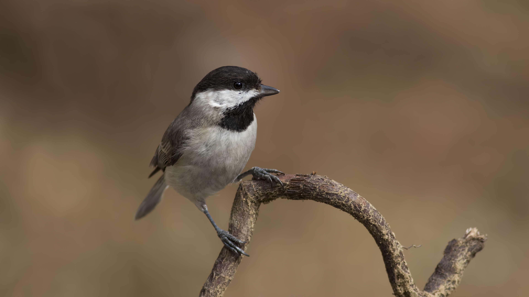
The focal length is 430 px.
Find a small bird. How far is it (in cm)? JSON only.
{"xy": [211, 144], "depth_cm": 19.4}
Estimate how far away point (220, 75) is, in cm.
19.5
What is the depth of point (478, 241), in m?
0.179
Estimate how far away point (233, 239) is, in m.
0.168
